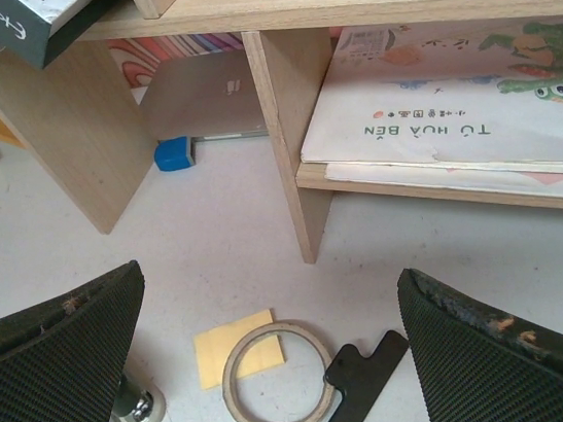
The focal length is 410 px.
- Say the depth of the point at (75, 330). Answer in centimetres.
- About 9.7 centimetres from the camera.
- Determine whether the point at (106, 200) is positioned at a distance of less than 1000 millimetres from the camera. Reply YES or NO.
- YES
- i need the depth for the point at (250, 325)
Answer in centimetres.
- Maybe 36.8 centimetres.
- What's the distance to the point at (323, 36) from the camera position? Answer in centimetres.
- 35.2 centimetres.
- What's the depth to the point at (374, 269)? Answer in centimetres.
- Looks like 38.7 centimetres.
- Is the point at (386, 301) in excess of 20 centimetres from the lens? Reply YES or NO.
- YES
